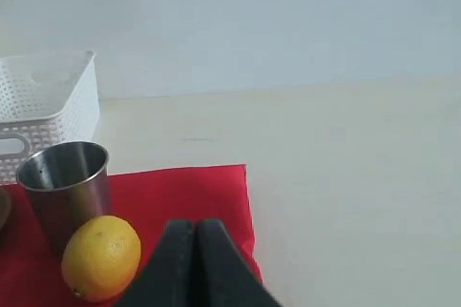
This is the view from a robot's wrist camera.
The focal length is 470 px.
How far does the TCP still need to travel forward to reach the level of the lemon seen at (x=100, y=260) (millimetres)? Estimated 185 millimetres.
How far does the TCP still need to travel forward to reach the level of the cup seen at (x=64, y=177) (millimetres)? Estimated 296 millimetres.
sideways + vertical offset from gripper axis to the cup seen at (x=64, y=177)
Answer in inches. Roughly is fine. Aligning the claw with the cup seen at (x=64, y=177) in the end effector's frame takes 5 inches left and 5 inches down.
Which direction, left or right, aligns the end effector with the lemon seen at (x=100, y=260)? Left for the lemon seen at (x=100, y=260).
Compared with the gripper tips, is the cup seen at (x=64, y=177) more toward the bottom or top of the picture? The cup seen at (x=64, y=177) is closer to the top edge than the gripper tips.
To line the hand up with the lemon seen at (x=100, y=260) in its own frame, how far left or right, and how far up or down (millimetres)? It's 64 millimetres left and 139 millimetres down in the gripper's frame.
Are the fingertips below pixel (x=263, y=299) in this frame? No.
